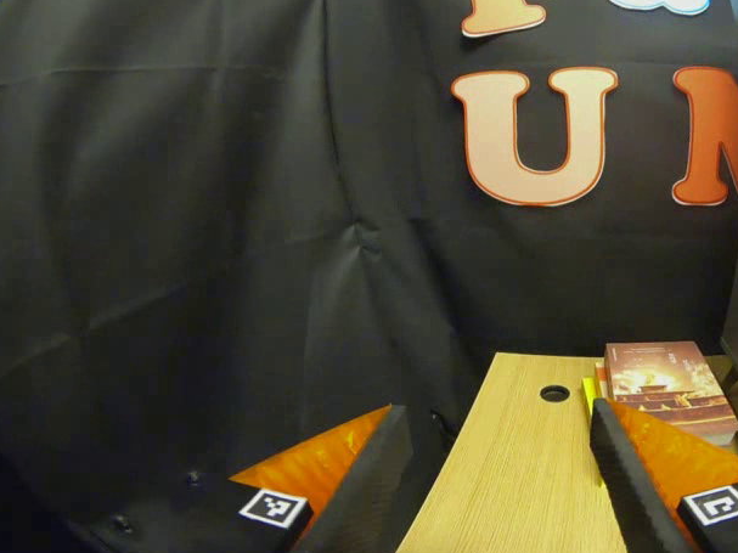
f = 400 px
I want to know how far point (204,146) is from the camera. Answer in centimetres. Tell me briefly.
Maybe 58.9 centimetres.

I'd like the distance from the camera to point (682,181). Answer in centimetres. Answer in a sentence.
It's about 52.3 centimetres away.

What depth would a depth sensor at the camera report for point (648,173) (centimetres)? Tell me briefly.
56.1 centimetres, roughly.

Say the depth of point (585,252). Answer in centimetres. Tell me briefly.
About 68.8 centimetres from the camera.

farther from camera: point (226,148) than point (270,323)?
nope

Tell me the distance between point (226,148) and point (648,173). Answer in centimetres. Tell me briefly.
Somewhere around 77.9 centimetres.

